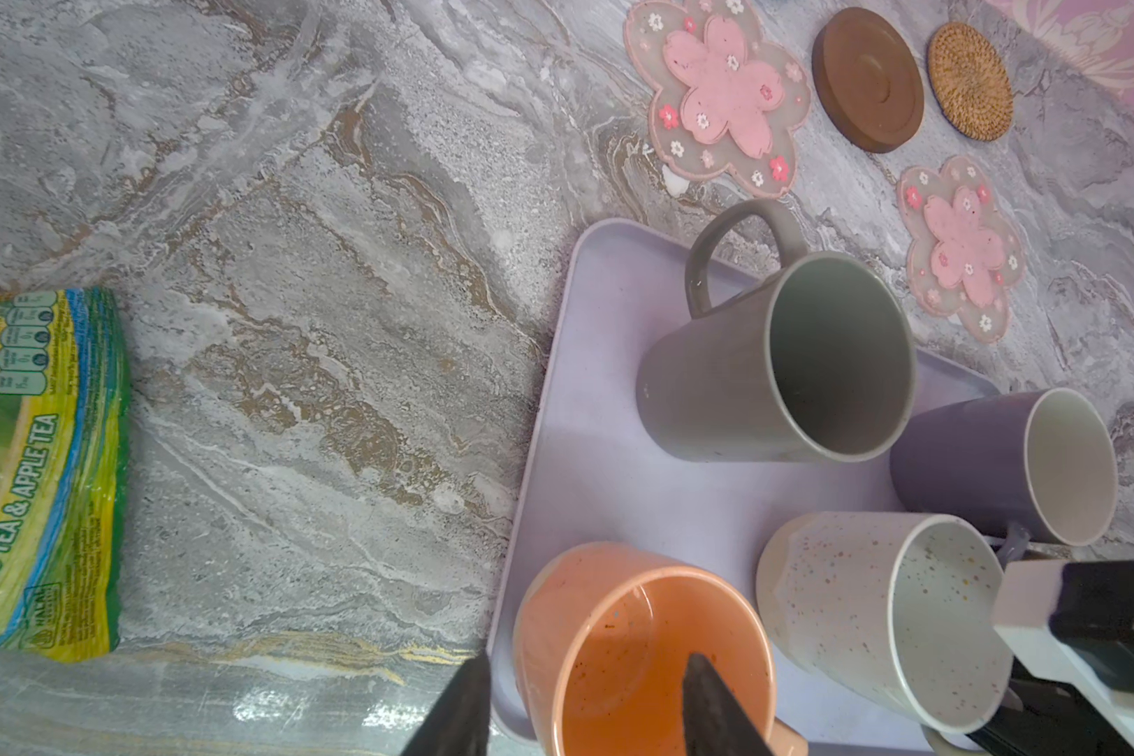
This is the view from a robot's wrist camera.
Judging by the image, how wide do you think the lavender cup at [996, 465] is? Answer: 8.1 centimeters.
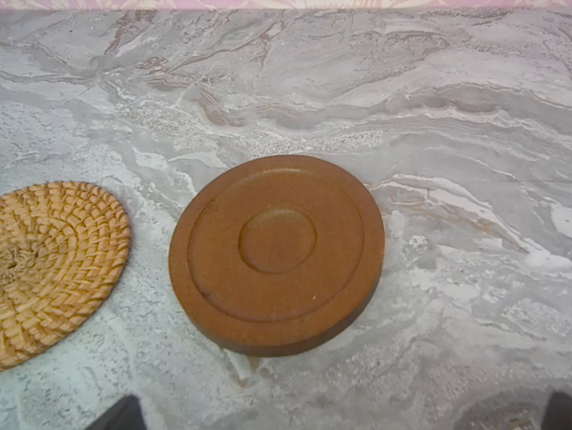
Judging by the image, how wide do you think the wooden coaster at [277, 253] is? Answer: 10.7 centimeters.
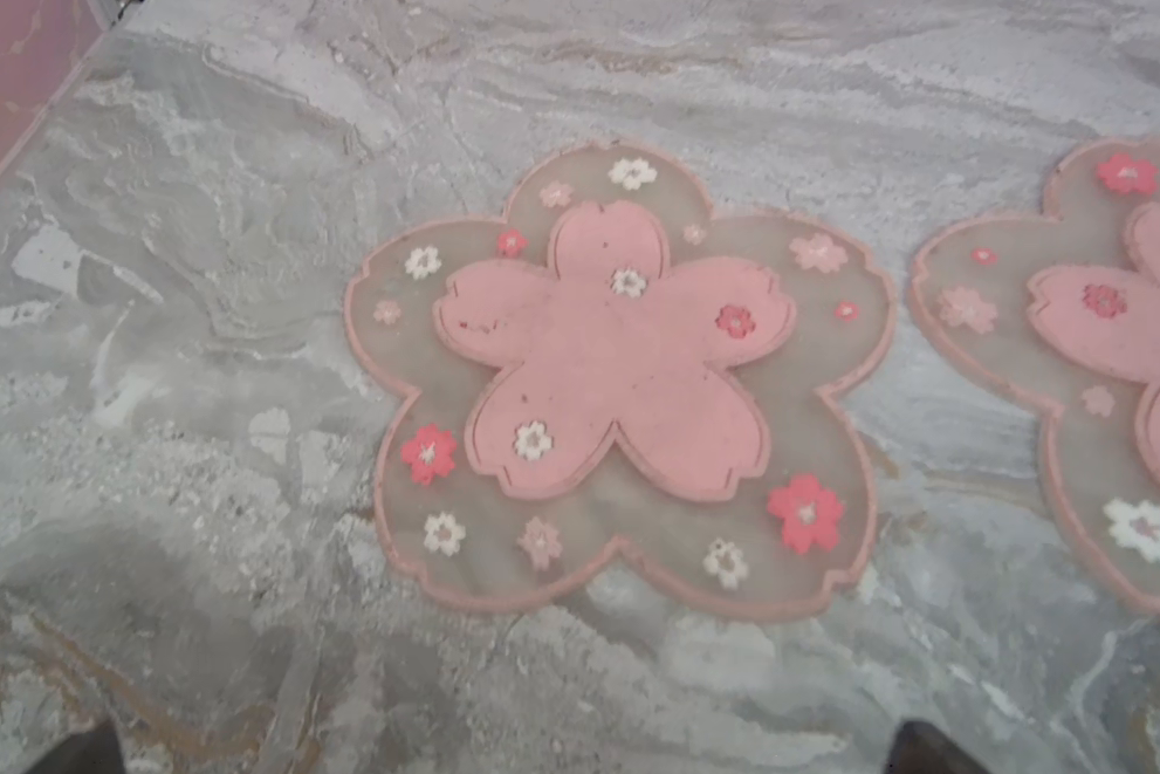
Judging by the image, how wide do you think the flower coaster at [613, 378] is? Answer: 12.7 centimeters.
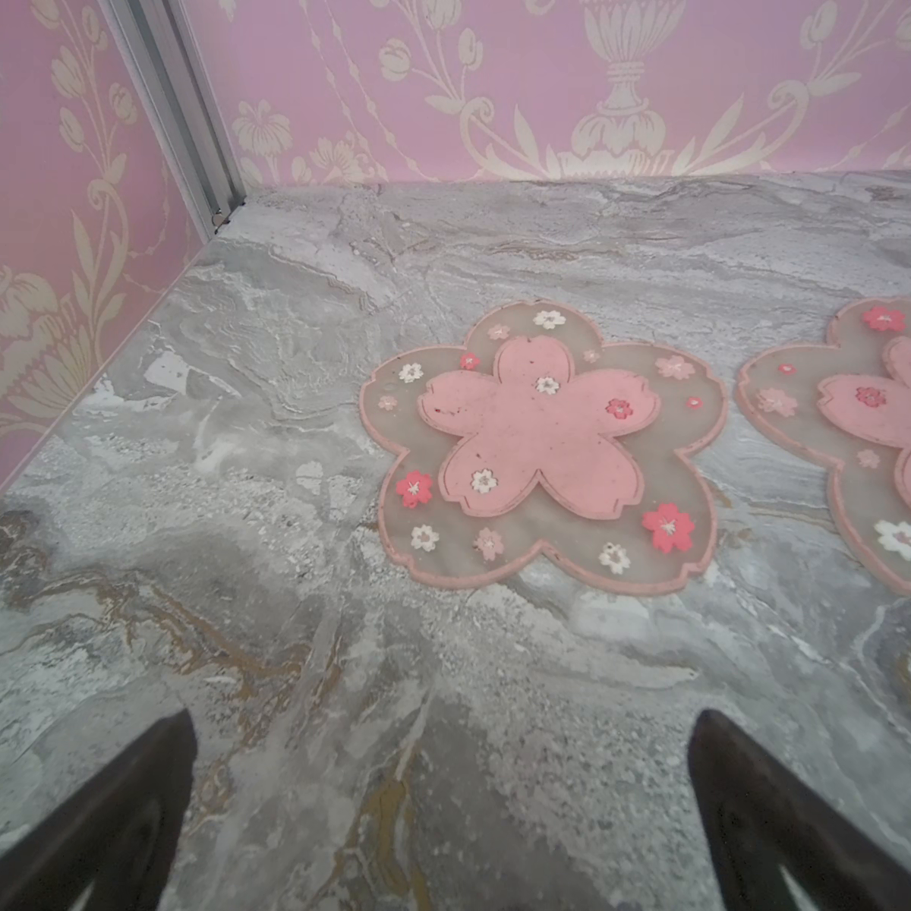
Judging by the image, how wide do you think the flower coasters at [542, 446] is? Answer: 12.6 centimeters.
